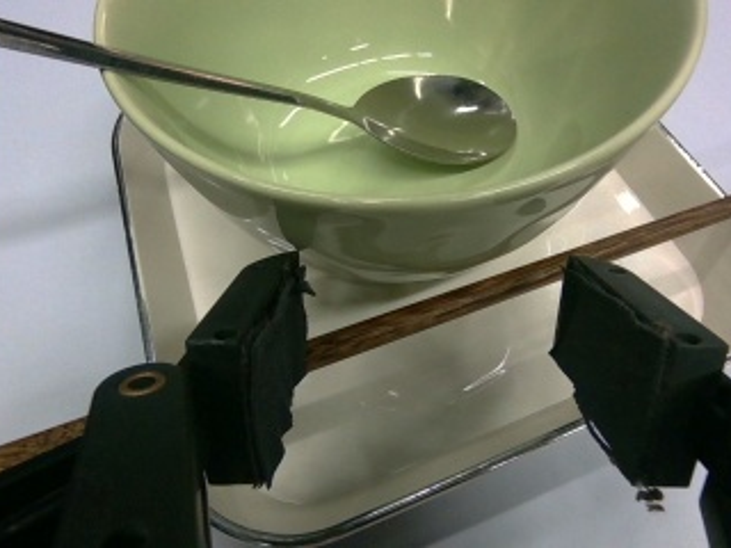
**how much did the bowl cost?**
can't tell from the photo

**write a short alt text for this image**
black gripper jaws in front of a green bowl and spoon on a pale tray.

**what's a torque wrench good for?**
it lets you tighten a bolt or nut to a specific torque so it isn't too loose or too tight.

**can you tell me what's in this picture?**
a robot gripper is reaching toward a green bowl with a metal spoon in it, sitting on a cream tray with a dark rim, with a thin brown wooden stick lying across in front of the bowl.

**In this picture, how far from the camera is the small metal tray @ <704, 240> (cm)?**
The distance between the lens and the small metal tray @ <704, 240> is 13.0 centimetres.

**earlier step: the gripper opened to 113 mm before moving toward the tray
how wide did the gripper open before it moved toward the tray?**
it opened to 113 mm.

